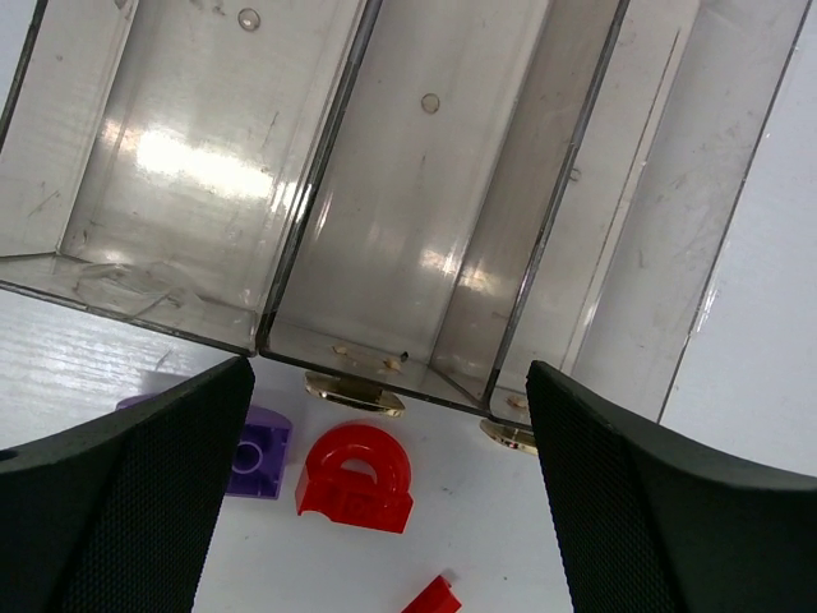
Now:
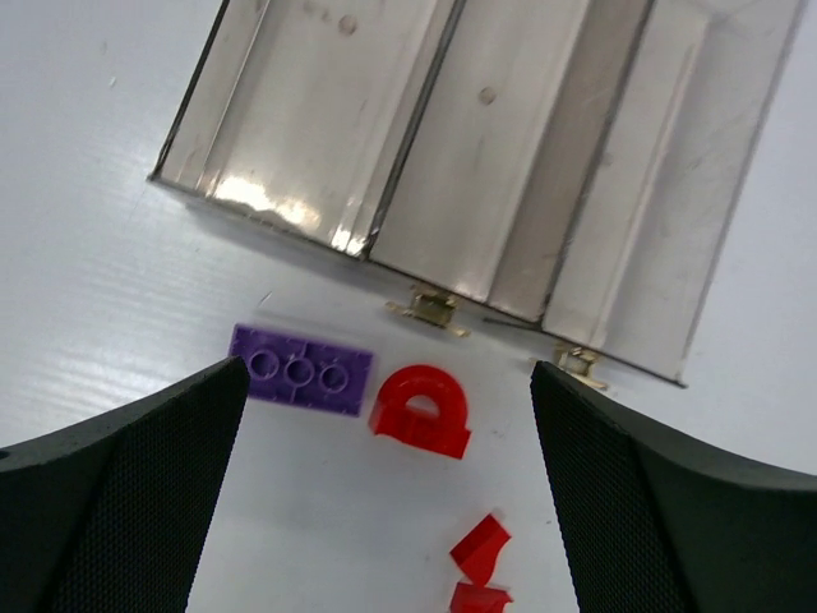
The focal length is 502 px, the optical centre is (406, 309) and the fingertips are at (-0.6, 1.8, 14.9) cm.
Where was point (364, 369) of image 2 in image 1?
[281, 445]
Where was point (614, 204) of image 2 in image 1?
[585, 225]
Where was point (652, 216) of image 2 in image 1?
[629, 238]
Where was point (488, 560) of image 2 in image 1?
out of view
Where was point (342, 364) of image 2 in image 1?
[255, 440]
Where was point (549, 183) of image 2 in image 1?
[506, 207]
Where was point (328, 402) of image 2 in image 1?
[240, 485]
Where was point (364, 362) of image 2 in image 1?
[281, 436]
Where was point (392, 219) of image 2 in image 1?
[309, 257]
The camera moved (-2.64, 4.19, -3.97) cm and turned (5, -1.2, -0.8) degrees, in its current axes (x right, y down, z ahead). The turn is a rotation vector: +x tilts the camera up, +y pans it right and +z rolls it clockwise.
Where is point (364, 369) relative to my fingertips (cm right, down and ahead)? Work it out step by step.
Same point in image 1: (281, 445)
Lens distortion: small
Without the rotation = (281, 445) rotated by (-5, 1.2, 0.8) degrees = (287, 491)
Parallax in y = 491 − 369 = 122 px
Pixels from centre = 491 − 309 = 182 px
Depth = (focal length × move down − pixels from centre × move ahead) / parallax = (502 × 4.19 − 182 × (-3.97)) / 122 = (2103.38 − (-722.54)) / 122 = 2825.92 / 122 = 23.2 cm
Right of the camera = (x − centre x) × depth / focal length = (364 − 406) × 23.2 / 502 = -1.9 cm
Down from the camera = (y − centre y) × depth / focal length = (369 − 309) × 23.2 / 502 = 2.8 cm
From the fingertips = (right, down, depth) − fingertips = (-1.9, 2.8, 23.2) − (-0.6, 1.8, 14.9) = (-1.3, 1.0, 8.3) cm
If I closed now, would that point be between the fingertips? no
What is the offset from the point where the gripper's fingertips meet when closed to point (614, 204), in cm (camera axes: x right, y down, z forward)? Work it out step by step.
Same point in image 1: (585, 225)
Lens distortion: small
Without the rotation = (585, 225) rotated by (-5, 1.2, 0.8) degrees = (596, 272)
Parallax in y = 272 − 204 = 68 px
Pixels from centre = 272 − 309 = -37 px
Depth = (focal length × move down − pixels from centre × move ahead) / parallax = (502 × 4.19 − (-37) × (-3.97)) / 68 = (2103.38 − 146.89) / 68 = 1956.49 / 68 = 28.8 cm
Right of the camera = (x − centre x) × depth / focal length = (614 − 406) × 28.8 / 502 = 11.9 cm
Down from the camera = (y − centre y) × depth / focal length = (204 − 309) × 28.8 / 502 = -6.0 cm
From the fingertips = (right, down, depth) − fingertips = (11.9, -6.0, 28.8) − (-0.6, 1.8, 14.9) = (12.5, -7.8, 13.9) cm
If I closed now, would that point be between the fingertips? no
